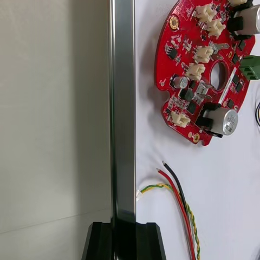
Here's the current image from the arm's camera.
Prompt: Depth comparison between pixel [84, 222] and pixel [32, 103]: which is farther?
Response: pixel [84, 222]

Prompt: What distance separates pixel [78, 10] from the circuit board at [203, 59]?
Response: roughly 3.7 inches

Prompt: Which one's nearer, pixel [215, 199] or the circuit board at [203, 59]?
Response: the circuit board at [203, 59]

